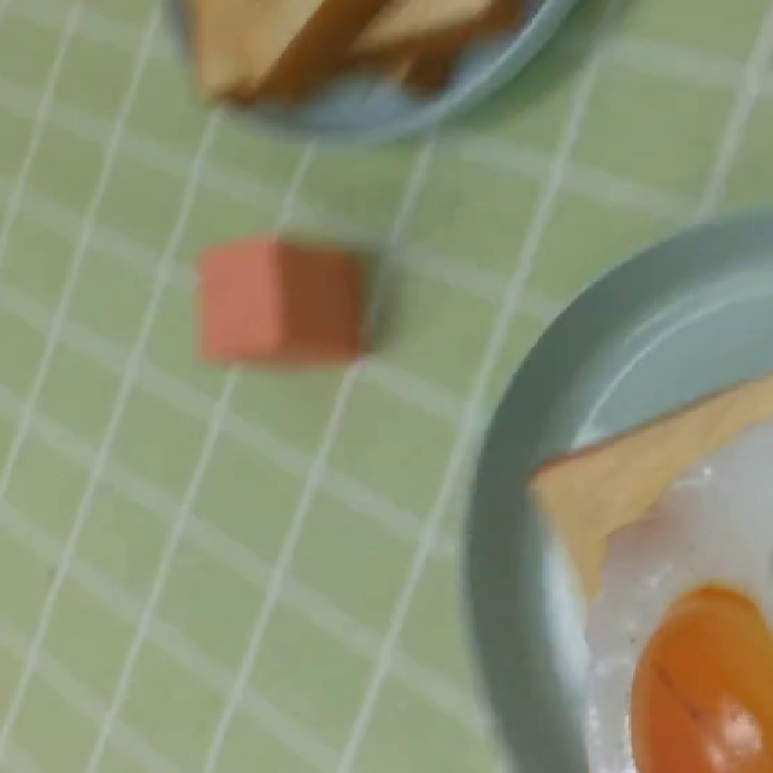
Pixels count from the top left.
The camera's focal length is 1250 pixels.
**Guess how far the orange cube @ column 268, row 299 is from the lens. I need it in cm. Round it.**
37

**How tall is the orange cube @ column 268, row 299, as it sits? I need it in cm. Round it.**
3

